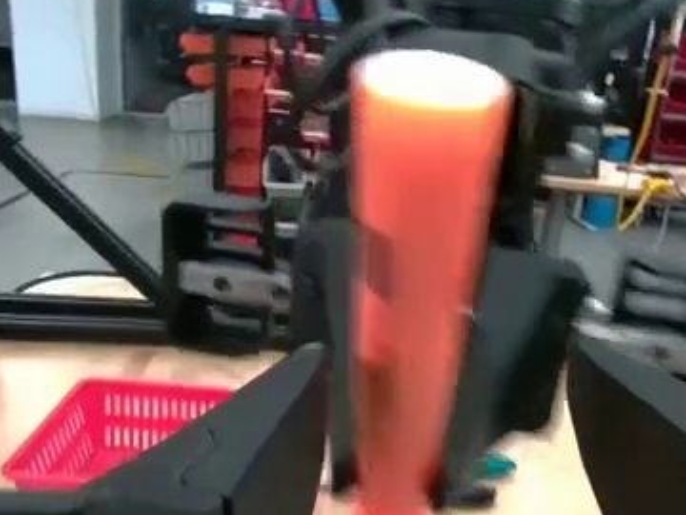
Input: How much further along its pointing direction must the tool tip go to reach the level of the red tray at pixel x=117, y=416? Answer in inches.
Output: Looks like 11.3 inches.
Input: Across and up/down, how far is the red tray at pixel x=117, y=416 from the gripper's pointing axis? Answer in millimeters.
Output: To line the gripper up with the red tray at pixel x=117, y=416 in its own frame, it should move 209 millimeters left and 212 millimeters down.
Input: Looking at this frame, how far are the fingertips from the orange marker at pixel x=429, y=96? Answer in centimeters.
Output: The fingertips are 4.8 centimeters from the orange marker at pixel x=429, y=96.
